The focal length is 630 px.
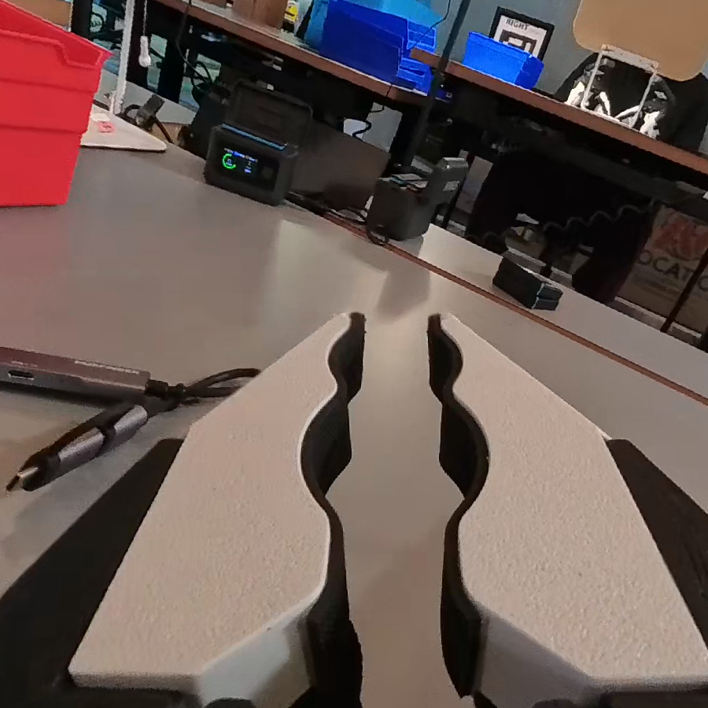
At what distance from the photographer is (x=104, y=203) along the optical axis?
0.474 m

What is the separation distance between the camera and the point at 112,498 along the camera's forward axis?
0.288ft

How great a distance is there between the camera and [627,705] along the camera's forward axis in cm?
5.9

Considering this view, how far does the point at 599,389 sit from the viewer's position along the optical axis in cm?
45.8

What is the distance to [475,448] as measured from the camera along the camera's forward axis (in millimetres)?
95

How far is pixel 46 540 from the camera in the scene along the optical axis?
20.0 cm

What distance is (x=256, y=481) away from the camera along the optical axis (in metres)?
0.089

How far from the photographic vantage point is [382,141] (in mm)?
2912

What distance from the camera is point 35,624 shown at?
0.071m
